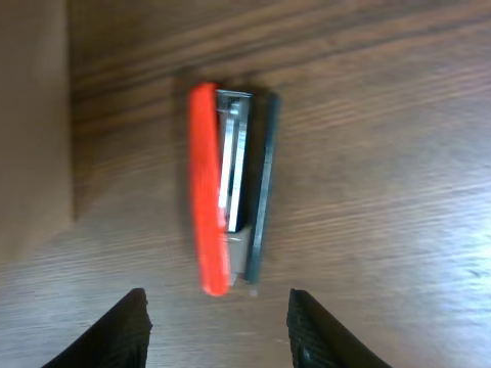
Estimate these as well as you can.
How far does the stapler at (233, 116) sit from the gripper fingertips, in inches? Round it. 3 inches
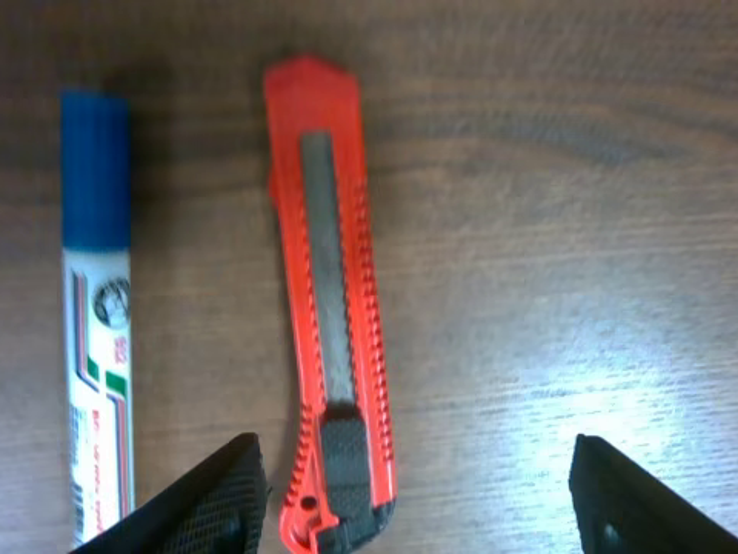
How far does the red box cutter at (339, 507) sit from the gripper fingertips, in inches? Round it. 3 inches
